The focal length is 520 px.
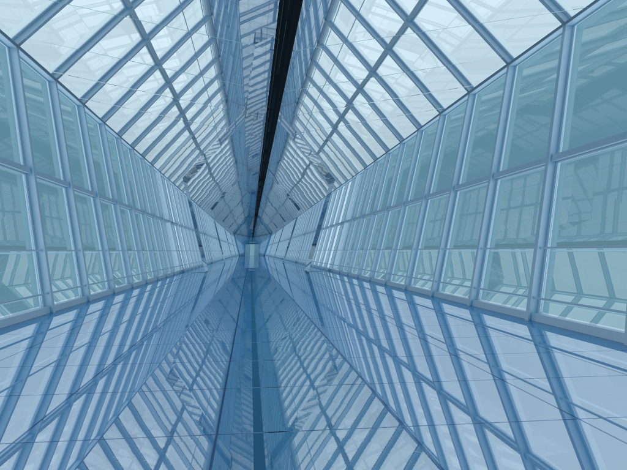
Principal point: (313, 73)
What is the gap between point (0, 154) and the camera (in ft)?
98.0

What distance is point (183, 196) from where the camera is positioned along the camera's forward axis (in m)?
24.7

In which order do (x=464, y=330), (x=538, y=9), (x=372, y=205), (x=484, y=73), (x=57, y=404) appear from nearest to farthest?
(x=57, y=404) → (x=464, y=330) → (x=538, y=9) → (x=484, y=73) → (x=372, y=205)

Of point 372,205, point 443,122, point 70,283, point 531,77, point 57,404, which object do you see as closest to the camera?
point 57,404

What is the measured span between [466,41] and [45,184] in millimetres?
25286

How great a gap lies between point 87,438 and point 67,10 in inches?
231

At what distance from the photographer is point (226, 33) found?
696 centimetres

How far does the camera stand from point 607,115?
138 ft

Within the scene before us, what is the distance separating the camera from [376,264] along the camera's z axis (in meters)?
16.6

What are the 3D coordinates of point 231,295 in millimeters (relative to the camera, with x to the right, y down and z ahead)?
(-1777, 4822, 11267)

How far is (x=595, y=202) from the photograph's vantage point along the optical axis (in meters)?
37.8

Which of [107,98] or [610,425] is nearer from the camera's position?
[610,425]

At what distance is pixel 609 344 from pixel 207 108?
813 cm

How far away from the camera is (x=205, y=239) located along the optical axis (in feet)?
140

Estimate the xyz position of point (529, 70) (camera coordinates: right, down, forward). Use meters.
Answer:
(17.46, -0.23, 41.81)

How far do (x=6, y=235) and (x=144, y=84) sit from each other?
21.6 m

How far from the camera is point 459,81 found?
1110 cm

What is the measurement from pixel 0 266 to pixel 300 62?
2544cm

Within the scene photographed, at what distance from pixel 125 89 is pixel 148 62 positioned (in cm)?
239

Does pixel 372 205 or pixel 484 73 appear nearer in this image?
pixel 484 73

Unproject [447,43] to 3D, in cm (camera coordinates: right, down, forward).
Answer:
(216, -48, 836)

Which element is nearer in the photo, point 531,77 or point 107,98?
point 107,98

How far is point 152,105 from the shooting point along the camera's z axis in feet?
38.9
